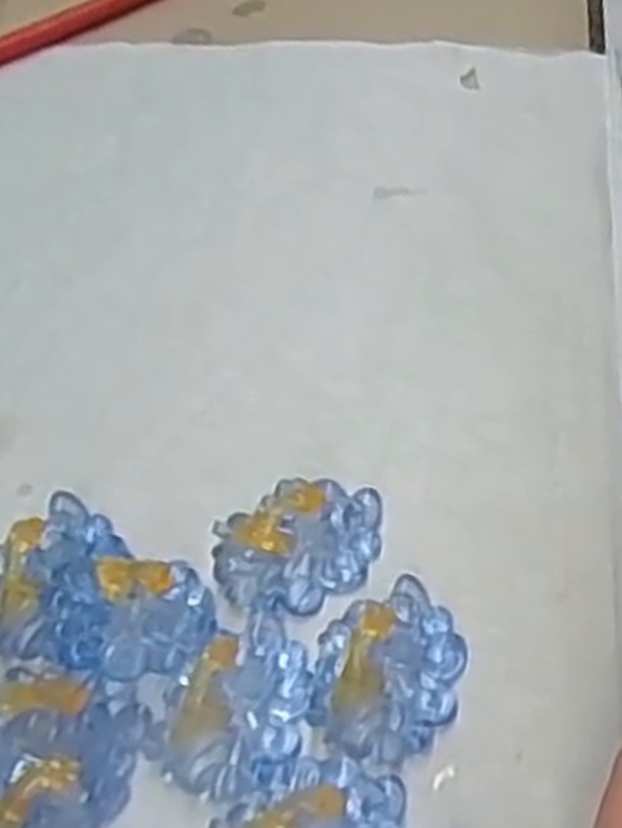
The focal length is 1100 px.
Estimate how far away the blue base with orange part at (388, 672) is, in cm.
23.0
